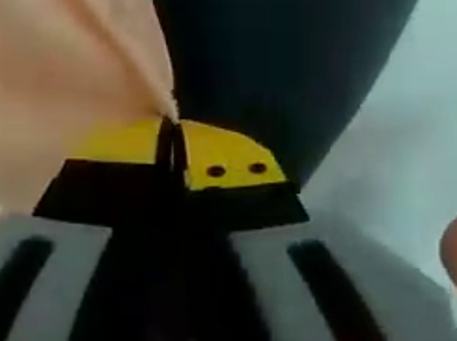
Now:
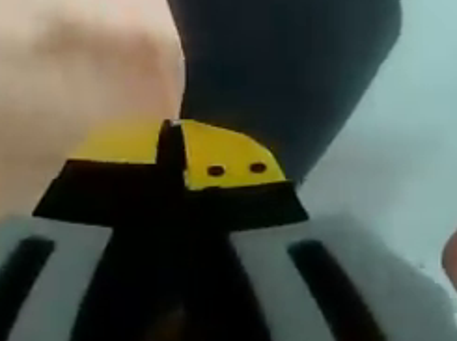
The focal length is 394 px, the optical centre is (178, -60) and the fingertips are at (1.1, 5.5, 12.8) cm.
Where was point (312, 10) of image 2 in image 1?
out of view
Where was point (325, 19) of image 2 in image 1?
[334, 5]
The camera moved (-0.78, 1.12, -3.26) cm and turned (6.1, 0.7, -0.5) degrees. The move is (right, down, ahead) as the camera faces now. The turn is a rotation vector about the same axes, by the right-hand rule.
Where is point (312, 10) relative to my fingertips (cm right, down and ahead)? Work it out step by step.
In image 1: out of view, so can't triangulate
Estimated depth ≈ 27.0 cm
Right of the camera ≈ 9.7 cm
Down from the camera ≈ 5.1 cm
Offset = (right, down, depth) − fingertips = (9.7, 5.1, 27.0) − (1.1, 5.5, 12.8) = (8.6, -0.4, 14.2) cm
Would the fingertips close on that exact spot? no
